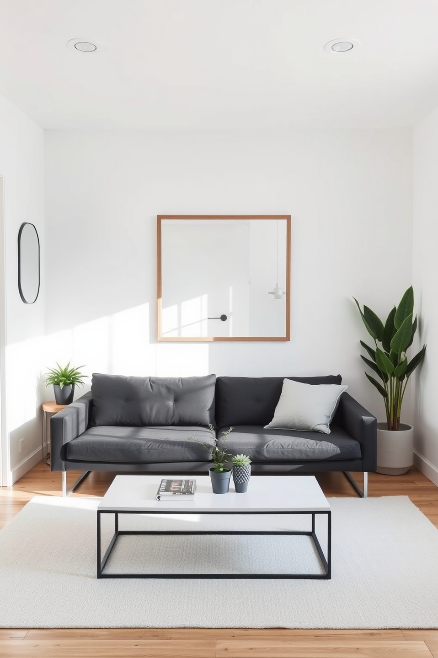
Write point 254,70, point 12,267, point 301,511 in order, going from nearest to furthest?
point 301,511 → point 254,70 → point 12,267

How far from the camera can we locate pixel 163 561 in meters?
2.81

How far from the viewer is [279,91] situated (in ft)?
12.1

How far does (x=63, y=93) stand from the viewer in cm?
374

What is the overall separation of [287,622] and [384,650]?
391 millimetres

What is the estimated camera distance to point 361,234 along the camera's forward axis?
459 cm

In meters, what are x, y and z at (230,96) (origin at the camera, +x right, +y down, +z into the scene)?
(0.08, -1.61, 3.77)

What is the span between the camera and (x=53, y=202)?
182 inches

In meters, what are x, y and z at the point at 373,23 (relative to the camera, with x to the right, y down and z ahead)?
(0.79, -1.55, 2.76)

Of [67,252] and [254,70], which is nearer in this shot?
[254,70]

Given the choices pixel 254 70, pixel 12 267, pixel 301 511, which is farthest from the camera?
pixel 12 267

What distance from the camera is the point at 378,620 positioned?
2.29 m

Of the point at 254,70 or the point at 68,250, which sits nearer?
the point at 254,70

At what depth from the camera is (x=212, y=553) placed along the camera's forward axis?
2897 millimetres

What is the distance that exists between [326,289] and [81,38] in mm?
2666

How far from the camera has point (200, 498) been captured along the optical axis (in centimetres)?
275

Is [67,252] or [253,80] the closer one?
[253,80]

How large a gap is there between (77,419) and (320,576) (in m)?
1.98

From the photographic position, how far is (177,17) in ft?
8.91

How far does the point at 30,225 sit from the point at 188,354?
5.39 ft

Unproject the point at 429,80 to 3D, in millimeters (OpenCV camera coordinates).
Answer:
(1356, -1604, 3505)

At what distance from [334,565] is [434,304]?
217cm

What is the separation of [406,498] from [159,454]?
5.56 feet
